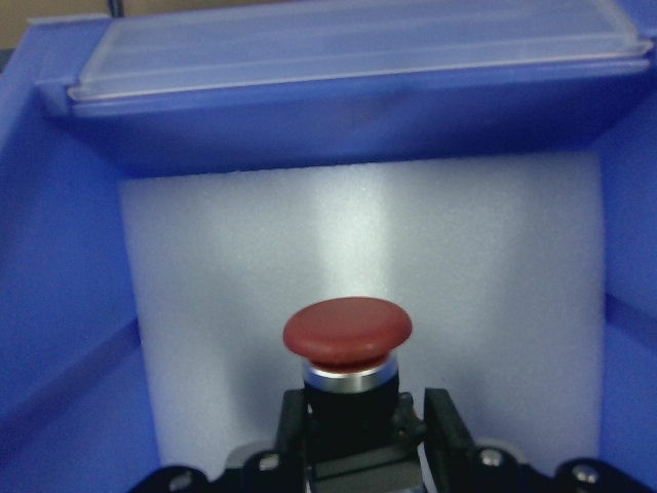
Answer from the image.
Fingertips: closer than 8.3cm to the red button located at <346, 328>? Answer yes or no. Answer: yes
